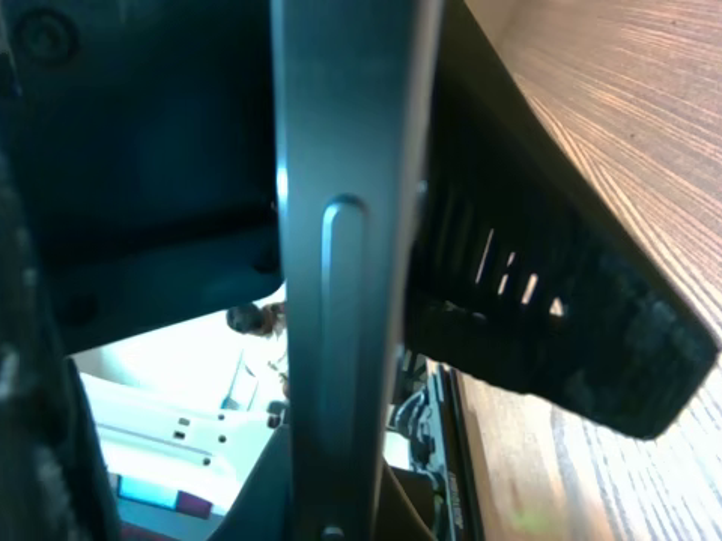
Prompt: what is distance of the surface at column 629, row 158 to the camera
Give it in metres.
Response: 0.333 metres.

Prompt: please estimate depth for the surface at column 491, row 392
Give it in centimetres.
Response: 41.3 centimetres.

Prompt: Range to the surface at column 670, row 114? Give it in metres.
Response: 0.311 metres.

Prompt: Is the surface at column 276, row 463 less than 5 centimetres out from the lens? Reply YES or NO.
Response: NO.

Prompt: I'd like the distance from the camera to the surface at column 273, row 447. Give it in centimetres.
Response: 7.9 centimetres.

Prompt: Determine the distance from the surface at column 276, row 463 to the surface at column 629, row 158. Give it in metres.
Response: 0.337 metres.

